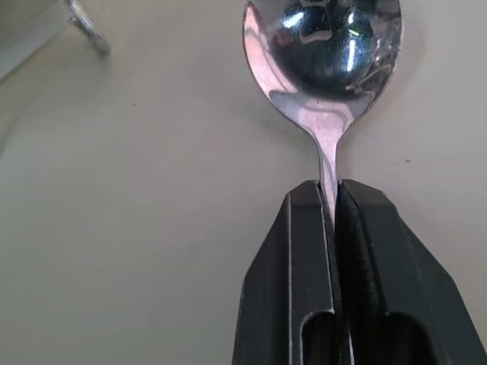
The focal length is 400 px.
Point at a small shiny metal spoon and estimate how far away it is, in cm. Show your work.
Location: (323, 18)
Opposite edges: (245, 46), (377, 97)
Apparent size = √((377 - 245)² + (97 - 46)²) = 142 px
Real size ≈ 3.7 cm
Distance from the camera = focal length · real size / apparent size = 400 · 3.7 / 142 = 10.4 cm
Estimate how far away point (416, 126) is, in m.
0.109
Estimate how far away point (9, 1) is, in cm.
12.1
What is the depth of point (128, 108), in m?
0.120
